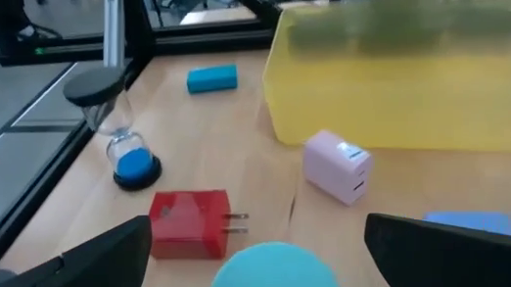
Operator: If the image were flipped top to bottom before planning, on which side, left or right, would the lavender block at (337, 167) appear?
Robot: right
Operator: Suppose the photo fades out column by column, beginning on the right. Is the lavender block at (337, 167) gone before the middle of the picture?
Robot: yes
